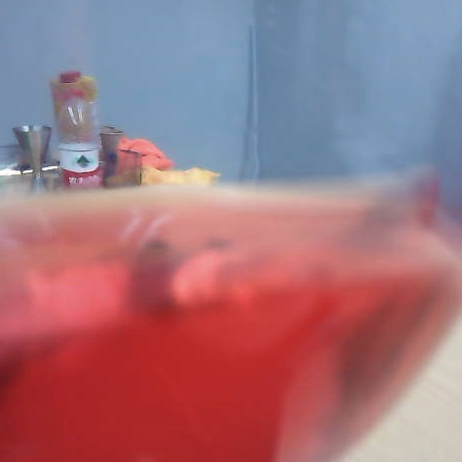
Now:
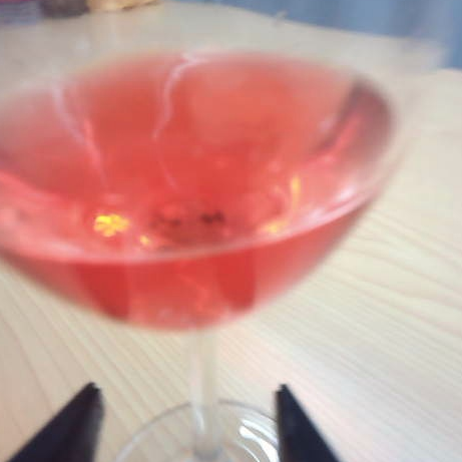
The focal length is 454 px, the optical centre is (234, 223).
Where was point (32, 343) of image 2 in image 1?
out of view
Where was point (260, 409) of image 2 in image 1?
out of view
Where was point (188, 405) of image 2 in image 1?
out of view
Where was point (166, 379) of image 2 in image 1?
out of view
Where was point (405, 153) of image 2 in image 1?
[432, 426]
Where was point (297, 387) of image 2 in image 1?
out of view
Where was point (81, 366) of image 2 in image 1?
out of view
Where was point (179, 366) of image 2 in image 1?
out of view
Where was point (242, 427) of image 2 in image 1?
out of view
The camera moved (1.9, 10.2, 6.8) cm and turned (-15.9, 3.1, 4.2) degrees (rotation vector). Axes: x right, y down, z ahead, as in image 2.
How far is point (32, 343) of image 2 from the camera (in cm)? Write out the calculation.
In image 1: out of view, so can't triangulate
Depth ~ 21.0 cm
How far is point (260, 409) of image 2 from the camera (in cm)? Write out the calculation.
In image 1: out of view, so can't triangulate
Depth ~ 18.0 cm
